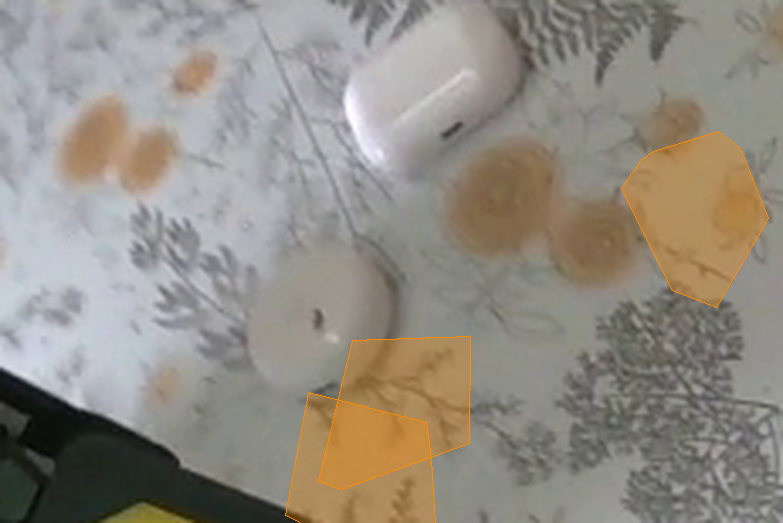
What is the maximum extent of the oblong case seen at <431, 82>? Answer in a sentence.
A ruler laid along the oblong case seen at <431, 82> would read about 6.0 cm.
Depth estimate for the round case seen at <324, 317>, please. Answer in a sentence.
From the viewpoint of this photo, the round case seen at <324, 317> is 40.4 cm away.
